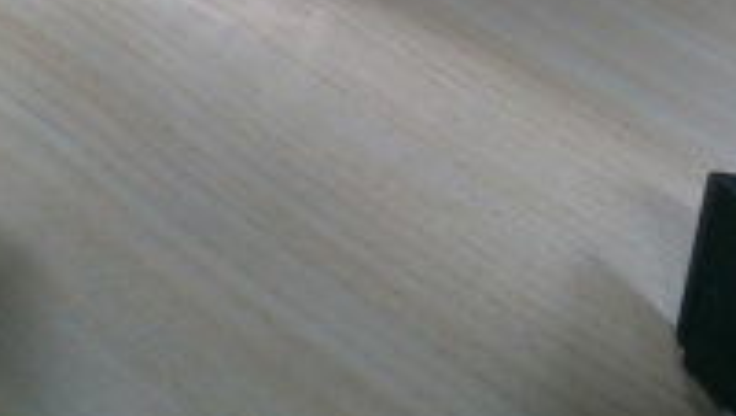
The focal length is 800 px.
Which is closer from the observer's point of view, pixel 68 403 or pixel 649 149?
pixel 68 403

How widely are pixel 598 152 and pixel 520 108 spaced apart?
0.01 metres

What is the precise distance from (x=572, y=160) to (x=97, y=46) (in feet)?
0.22

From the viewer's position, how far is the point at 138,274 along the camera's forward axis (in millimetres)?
98

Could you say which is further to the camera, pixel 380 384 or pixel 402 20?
pixel 402 20

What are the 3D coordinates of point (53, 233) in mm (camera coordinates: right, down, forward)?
(-40, 3, 98)

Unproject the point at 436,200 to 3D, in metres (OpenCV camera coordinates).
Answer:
(0.008, -0.001, 0.108)

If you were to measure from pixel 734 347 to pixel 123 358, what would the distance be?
65 millimetres

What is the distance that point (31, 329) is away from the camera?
93 mm

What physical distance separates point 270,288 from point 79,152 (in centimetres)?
3.2

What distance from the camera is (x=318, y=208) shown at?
105 mm

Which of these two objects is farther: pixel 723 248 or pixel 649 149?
pixel 649 149

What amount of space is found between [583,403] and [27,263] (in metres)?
0.07

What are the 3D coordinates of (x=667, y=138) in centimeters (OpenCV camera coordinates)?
(4.0, -1.0, 11.8)

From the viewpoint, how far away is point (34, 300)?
0.09m

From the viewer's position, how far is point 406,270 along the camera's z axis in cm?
10.4

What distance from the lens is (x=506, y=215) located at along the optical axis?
109 mm

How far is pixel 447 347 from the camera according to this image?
0.10 m

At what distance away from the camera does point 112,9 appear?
0.368 feet

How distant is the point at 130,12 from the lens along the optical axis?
113 mm
